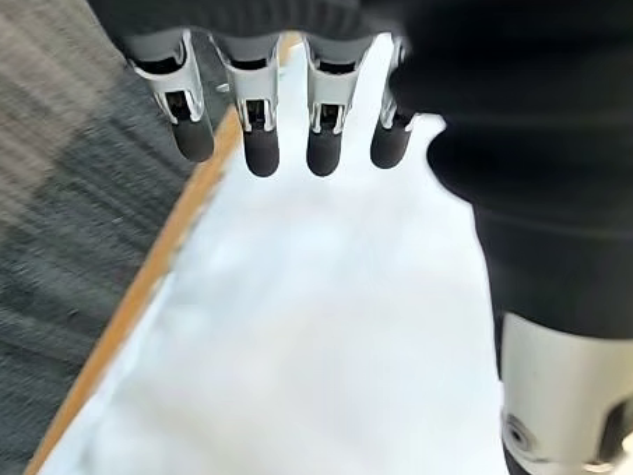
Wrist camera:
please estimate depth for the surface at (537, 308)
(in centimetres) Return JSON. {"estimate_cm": 6.6}
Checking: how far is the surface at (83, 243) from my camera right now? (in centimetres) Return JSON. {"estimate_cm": 60.1}
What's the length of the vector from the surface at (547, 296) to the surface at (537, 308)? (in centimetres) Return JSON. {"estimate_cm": 0.3}
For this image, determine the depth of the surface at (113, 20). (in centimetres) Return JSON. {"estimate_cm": 8.3}
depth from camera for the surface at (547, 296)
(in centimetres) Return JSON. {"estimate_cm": 6.3}
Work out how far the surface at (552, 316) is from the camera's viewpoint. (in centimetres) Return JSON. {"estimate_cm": 6.5}
